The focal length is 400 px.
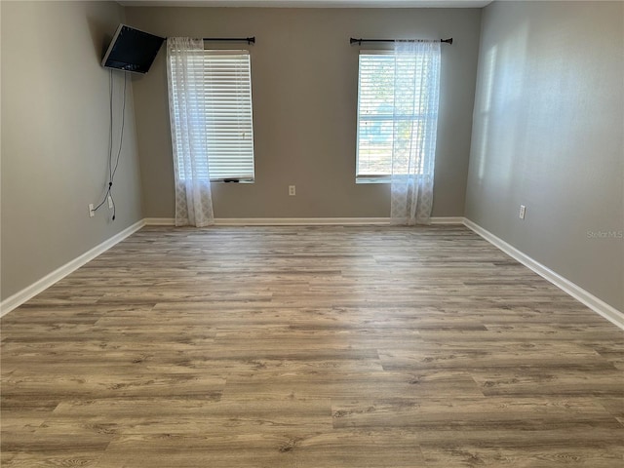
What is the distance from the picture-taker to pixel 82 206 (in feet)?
11.6

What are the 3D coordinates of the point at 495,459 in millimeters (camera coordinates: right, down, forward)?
(665, 817, 1453)

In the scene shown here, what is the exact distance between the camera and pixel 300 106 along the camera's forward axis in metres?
4.55

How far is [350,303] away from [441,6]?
347 centimetres

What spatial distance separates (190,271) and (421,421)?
2.29 meters

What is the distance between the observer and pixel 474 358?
6.81ft

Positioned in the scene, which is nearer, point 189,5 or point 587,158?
point 587,158

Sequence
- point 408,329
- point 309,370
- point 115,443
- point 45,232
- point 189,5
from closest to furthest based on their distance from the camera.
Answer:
point 115,443 → point 309,370 → point 408,329 → point 45,232 → point 189,5

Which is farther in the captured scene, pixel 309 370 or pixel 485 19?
pixel 485 19

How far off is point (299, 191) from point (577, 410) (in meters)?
3.58

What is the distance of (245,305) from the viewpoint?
270 centimetres

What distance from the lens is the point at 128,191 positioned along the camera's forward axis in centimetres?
443

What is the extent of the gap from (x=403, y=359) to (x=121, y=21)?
441cm

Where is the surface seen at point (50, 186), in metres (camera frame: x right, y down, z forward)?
(-2.00, -0.36, 3.07)

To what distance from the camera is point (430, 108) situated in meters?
4.46

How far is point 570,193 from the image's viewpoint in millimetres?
2898

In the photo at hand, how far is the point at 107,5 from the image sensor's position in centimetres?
393

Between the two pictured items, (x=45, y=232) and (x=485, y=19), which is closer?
(x=45, y=232)

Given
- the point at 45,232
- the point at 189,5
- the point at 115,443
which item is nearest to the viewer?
the point at 115,443

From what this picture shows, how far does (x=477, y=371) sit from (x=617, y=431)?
0.56m

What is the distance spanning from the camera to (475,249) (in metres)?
3.93

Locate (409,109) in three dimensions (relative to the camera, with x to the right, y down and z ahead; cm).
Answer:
(109, -139, 448)

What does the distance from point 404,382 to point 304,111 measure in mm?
3433
